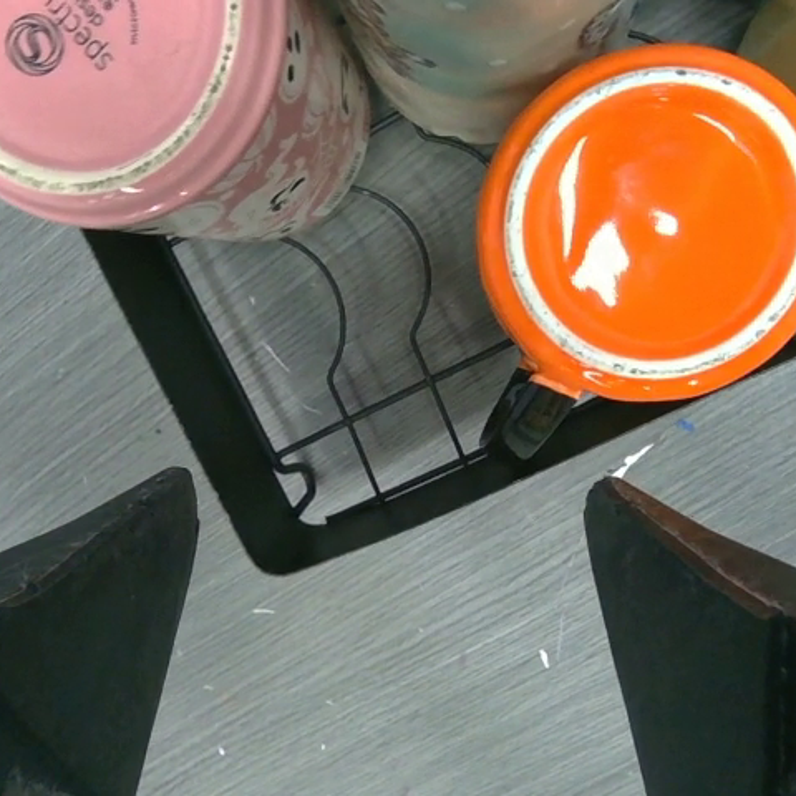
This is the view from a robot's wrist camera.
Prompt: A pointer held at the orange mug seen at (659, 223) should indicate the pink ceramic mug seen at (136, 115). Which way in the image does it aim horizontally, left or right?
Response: left

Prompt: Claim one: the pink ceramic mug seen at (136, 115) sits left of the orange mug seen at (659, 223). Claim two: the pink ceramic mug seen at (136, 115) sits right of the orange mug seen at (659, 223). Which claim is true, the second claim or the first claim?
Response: the first claim

